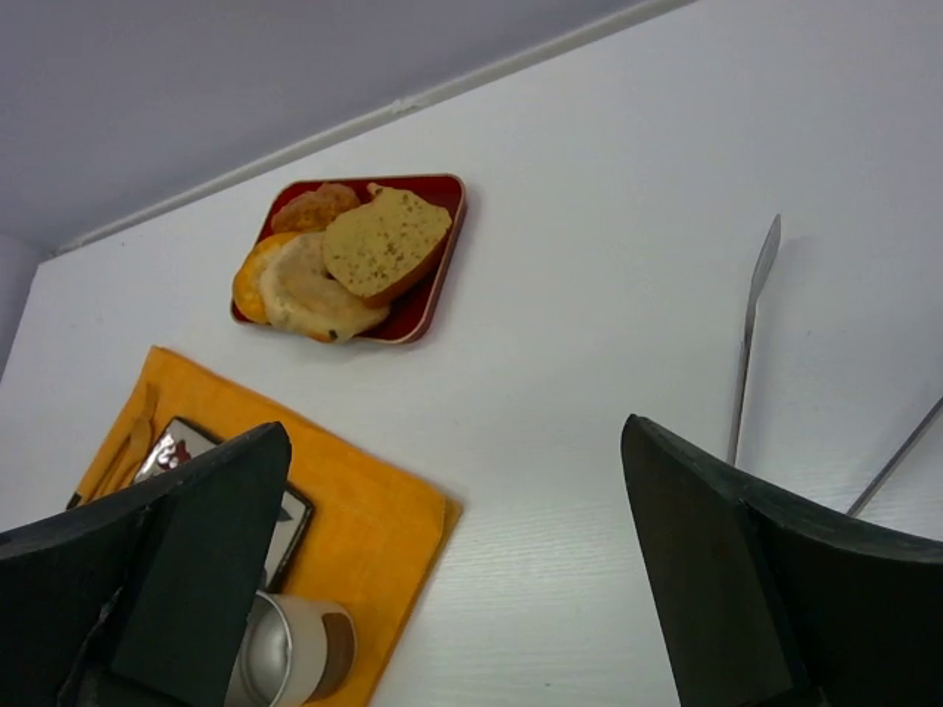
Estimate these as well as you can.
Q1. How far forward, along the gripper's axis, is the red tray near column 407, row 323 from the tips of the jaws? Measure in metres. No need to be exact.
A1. 0.26 metres.

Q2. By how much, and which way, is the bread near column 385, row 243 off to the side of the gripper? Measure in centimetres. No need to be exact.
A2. Left 7 centimetres.

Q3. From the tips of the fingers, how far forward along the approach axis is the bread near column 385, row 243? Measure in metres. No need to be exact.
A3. 0.31 metres.

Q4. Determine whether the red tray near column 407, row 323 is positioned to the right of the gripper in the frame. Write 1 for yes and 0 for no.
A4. 0

